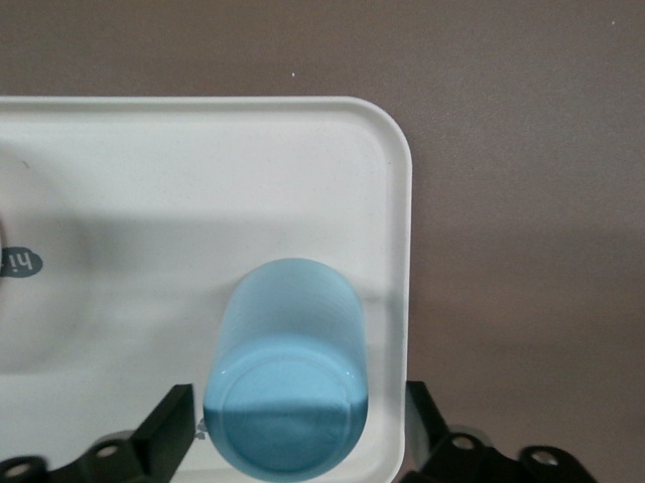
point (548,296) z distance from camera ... 218 millimetres
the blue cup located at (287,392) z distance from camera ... 123 millimetres
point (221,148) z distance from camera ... 191 millimetres
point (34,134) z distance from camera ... 185 millimetres
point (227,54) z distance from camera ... 186 millimetres
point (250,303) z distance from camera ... 165 millimetres
